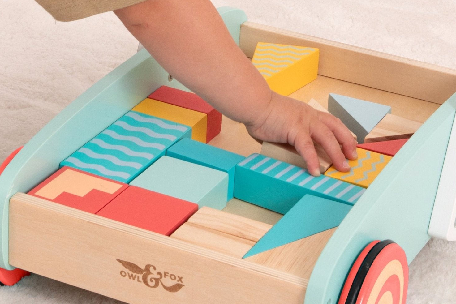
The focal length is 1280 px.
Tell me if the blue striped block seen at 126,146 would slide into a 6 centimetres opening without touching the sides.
Yep.
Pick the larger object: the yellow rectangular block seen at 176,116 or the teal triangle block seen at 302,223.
The teal triangle block.
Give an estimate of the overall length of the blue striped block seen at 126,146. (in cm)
9.4 centimetres.
